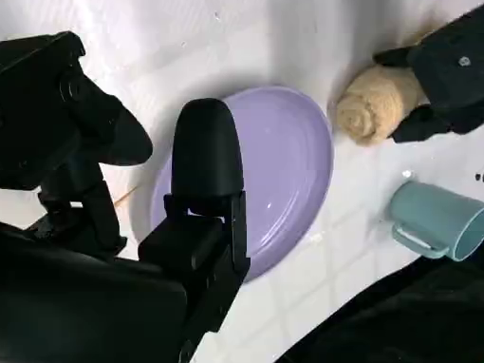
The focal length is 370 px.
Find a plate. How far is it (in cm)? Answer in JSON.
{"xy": [285, 171], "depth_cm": 34.3}
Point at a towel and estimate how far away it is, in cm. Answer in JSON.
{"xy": [368, 105], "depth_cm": 31.3}
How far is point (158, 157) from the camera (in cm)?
27.9
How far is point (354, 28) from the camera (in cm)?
30.9
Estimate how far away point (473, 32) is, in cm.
24.4
